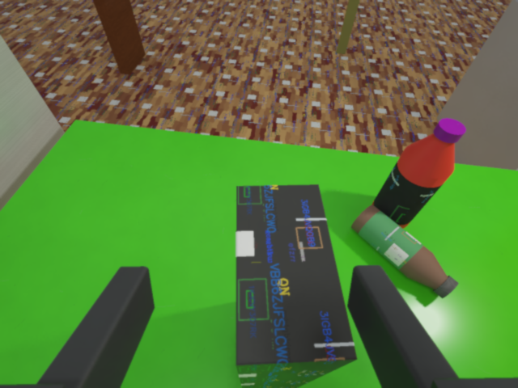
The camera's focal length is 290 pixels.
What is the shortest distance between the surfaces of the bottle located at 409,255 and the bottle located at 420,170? approximately 0.2 inches
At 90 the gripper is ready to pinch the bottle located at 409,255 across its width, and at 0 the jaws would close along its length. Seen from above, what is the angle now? approximately 52 deg
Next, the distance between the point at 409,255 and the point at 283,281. approximately 12.1 inches
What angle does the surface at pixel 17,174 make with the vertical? approximately 0 deg
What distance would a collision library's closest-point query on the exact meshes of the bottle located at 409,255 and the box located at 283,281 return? approximately 5.9 inches
